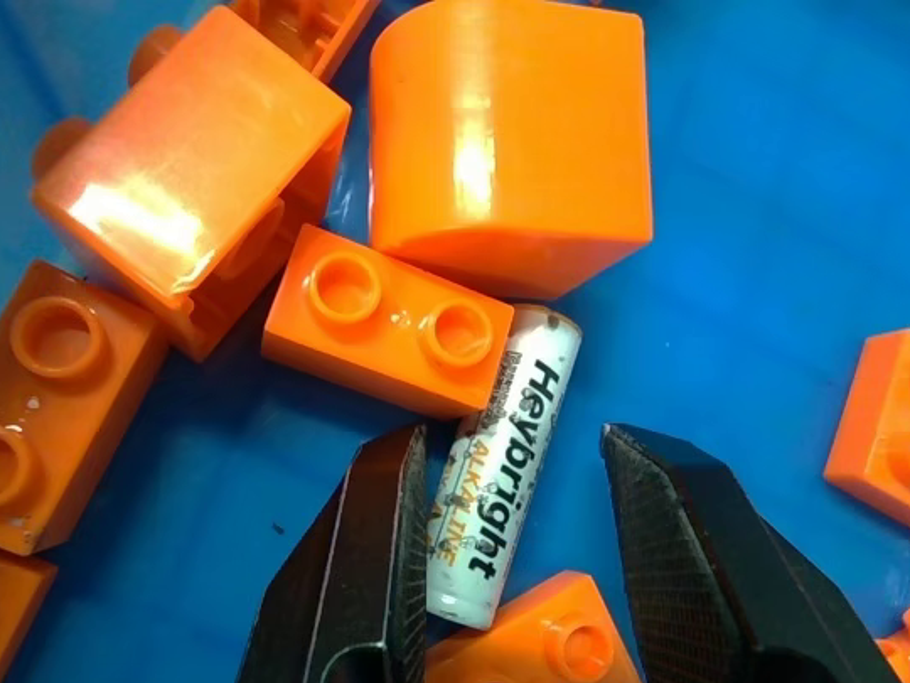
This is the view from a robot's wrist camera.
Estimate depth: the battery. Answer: Looks like 101 millimetres.
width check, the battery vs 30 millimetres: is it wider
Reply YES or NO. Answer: NO
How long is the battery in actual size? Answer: Around 50 millimetres long.
